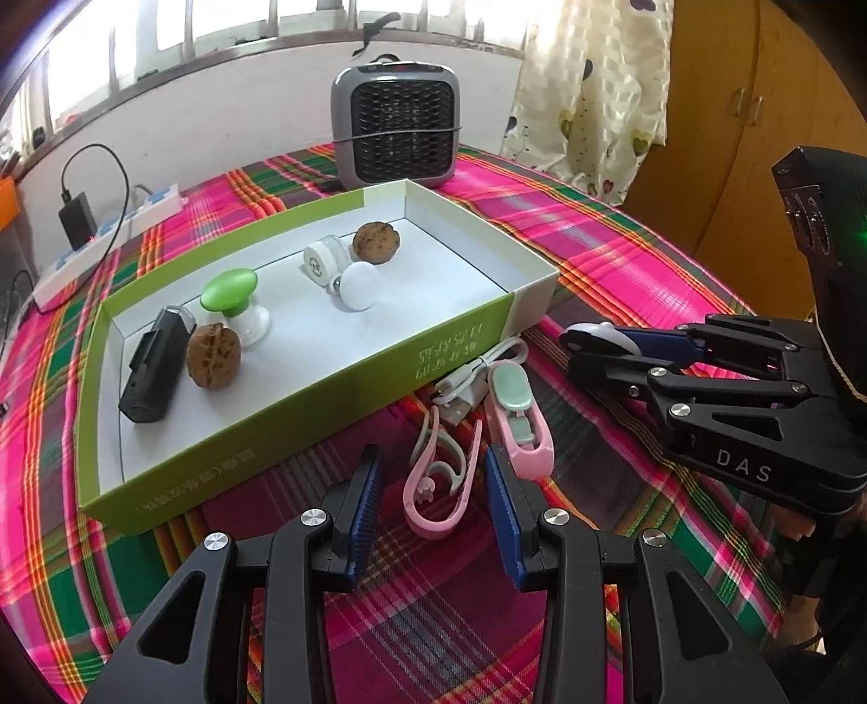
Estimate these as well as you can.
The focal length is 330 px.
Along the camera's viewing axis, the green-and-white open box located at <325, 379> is 105 millimetres out.
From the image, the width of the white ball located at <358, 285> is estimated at 21 millimetres.
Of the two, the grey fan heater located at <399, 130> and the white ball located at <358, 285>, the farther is the grey fan heater.
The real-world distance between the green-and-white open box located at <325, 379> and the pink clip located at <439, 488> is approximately 59 millimetres.
